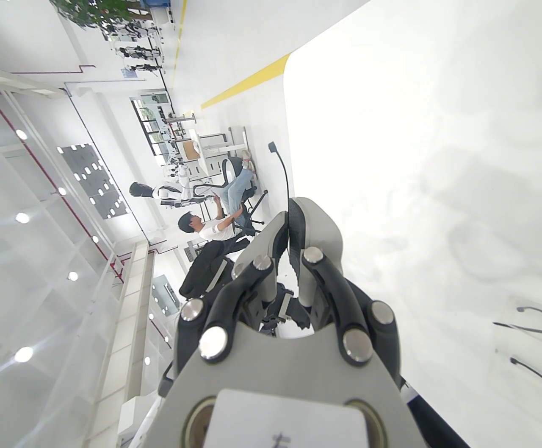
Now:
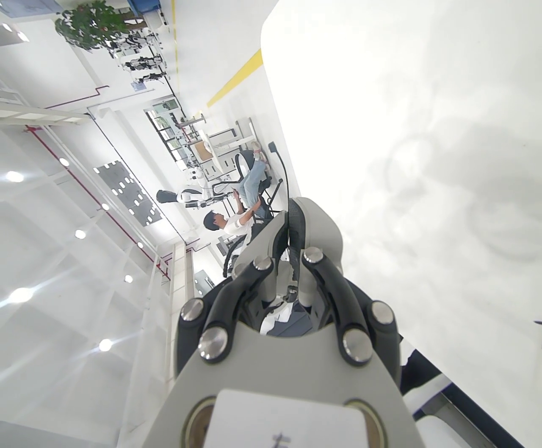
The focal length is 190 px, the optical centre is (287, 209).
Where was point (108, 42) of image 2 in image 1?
[105, 24]
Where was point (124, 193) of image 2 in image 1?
[88, 180]
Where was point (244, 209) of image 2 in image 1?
[224, 215]
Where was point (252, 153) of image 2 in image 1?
[240, 161]
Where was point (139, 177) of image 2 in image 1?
[109, 165]
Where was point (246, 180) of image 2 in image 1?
[231, 186]
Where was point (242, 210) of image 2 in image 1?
[221, 216]
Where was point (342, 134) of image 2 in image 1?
[346, 156]
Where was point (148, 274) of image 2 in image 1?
[98, 273]
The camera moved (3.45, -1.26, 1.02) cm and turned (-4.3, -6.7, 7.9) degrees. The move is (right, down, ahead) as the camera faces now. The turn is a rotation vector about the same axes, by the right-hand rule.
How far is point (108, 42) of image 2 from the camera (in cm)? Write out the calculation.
In image 1: (105, 24)
Lens distortion: small
With the camera's turn undone = (105, 24) rotated by (4.3, 6.7, -7.9) degrees = (110, 42)
Parallax in x = 110 - 108 = 2 px, too small to triangulate
Depth by eye ≈ 376.9 cm
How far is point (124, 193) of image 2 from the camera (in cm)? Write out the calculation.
In image 1: (88, 180)
Lens distortion: small
With the camera's turn undone = (88, 180) rotated by (4.3, 6.7, -7.9) degrees = (126, 193)
Parallax in x = 126 - 124 = 2 px, too small to triangulate
Depth by eye ≈ 540.8 cm
